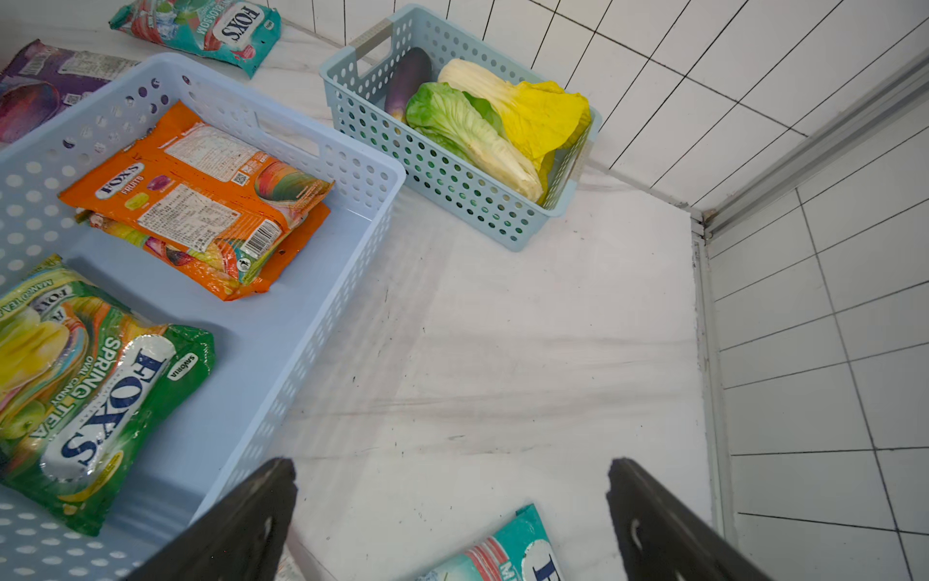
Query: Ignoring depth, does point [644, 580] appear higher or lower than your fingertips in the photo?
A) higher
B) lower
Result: B)
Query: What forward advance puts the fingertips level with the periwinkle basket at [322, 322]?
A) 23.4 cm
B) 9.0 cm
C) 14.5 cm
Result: C)
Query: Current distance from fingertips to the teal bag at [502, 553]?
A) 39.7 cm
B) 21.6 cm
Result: B)
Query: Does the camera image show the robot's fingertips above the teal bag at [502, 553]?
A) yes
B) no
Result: A)
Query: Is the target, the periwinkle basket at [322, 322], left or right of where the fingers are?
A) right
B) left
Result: B)
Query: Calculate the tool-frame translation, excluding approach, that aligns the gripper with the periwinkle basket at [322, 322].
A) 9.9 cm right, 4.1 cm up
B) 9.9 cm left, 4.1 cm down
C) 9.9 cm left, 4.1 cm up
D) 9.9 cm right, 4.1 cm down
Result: B)
